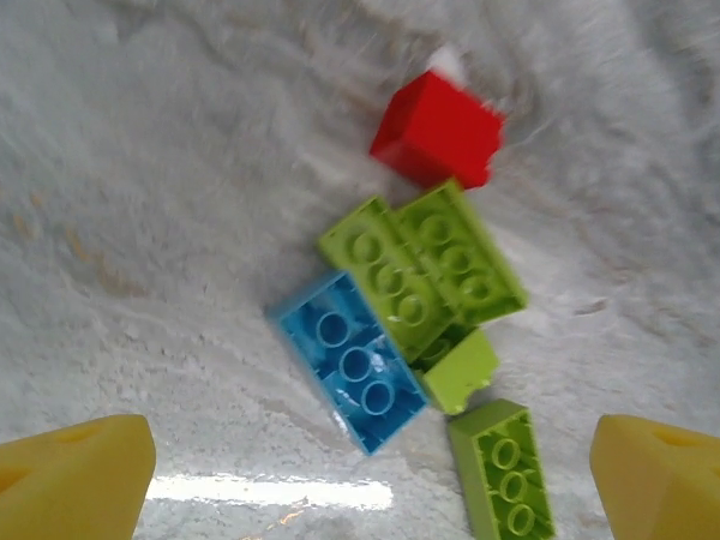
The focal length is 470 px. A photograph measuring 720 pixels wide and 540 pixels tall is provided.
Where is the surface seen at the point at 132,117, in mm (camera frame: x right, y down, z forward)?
(-79, -53, 163)

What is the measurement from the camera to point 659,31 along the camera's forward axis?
0.276 meters

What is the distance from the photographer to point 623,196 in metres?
0.264

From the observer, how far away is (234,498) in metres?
0.178

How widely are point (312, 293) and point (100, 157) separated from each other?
0.086 meters

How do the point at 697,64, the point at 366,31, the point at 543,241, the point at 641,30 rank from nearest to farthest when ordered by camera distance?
the point at 366,31
the point at 543,241
the point at 641,30
the point at 697,64

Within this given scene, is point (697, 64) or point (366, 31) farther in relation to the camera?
point (697, 64)

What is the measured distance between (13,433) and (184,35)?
0.147m

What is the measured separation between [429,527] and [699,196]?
258mm

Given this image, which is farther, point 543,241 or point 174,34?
point 543,241

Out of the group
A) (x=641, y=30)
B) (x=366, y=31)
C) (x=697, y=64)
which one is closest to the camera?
(x=366, y=31)

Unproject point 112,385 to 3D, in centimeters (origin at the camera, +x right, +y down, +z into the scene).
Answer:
(-8.5, 4.0, 16.2)

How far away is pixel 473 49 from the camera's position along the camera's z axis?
0.726 feet

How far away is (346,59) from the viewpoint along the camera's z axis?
0.640 ft

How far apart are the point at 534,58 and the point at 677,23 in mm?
124

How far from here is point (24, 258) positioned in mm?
151

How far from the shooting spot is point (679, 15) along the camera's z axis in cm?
28.4

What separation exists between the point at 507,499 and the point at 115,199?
19.8 cm

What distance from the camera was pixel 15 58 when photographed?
0.490ft

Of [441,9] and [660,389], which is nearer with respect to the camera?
[441,9]

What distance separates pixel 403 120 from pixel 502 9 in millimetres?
103

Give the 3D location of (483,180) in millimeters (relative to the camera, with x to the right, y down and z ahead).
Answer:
(49, -36, 186)

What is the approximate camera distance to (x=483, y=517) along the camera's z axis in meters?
0.207
